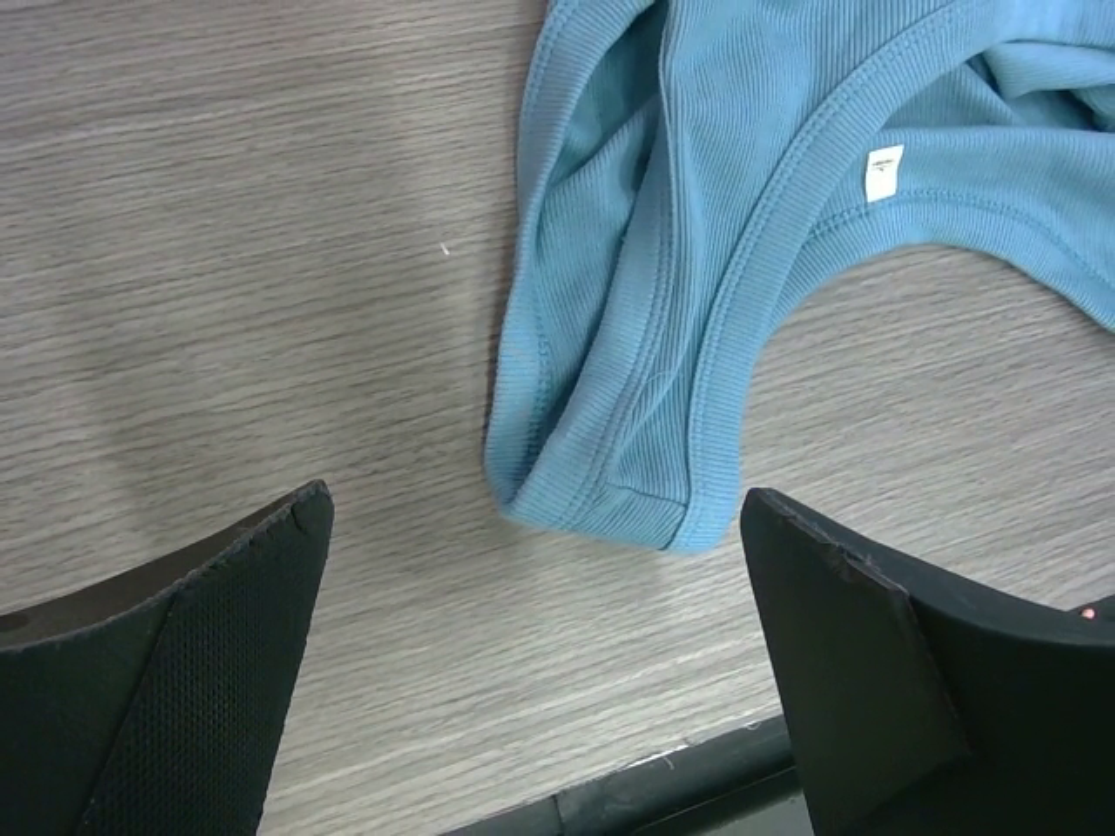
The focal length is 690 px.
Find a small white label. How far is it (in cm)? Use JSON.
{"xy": [880, 182], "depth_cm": 21.7}
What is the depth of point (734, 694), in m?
0.227
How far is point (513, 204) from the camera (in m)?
0.206
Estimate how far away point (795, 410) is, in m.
0.226
